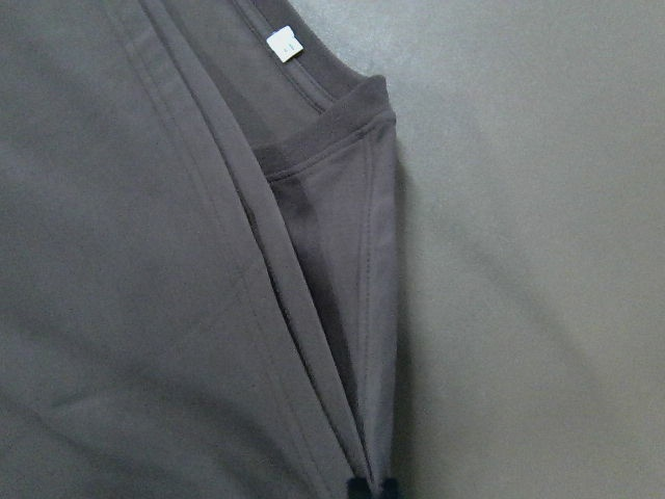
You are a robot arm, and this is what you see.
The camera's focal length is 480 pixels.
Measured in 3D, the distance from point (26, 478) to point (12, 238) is twelve centimetres.
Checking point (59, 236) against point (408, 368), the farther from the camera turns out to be point (59, 236).
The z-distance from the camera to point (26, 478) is twenty-three centimetres.
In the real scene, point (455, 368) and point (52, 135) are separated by twenty-four centimetres, point to point.
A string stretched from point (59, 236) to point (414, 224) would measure eighteen centimetres.
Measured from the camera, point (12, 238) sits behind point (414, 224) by four centimetres.
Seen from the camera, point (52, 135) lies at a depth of twenty-six centimetres.
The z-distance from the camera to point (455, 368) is twenty centimetres.
